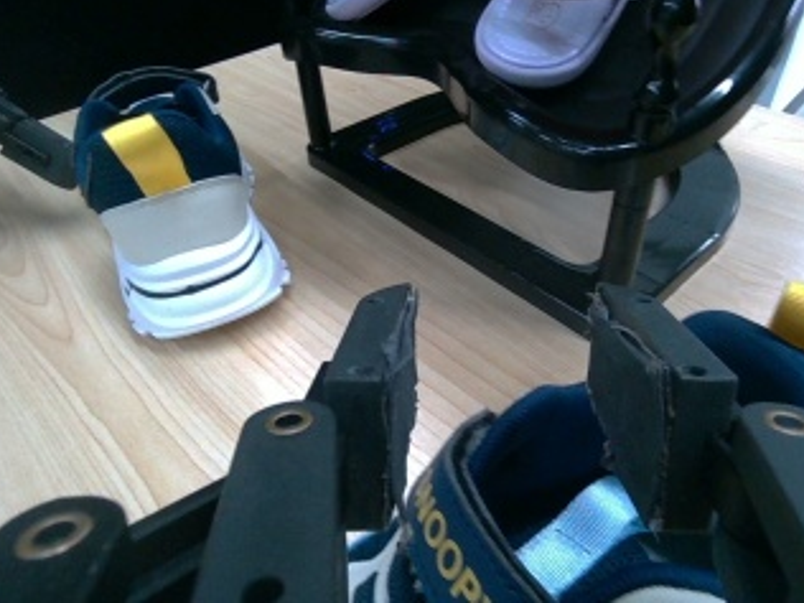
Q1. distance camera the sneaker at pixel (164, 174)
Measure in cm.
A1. Around 23.5 cm.

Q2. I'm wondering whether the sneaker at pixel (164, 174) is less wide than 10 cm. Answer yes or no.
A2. Yes

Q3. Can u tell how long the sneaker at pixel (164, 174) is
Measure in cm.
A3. Probably 13.2 cm.

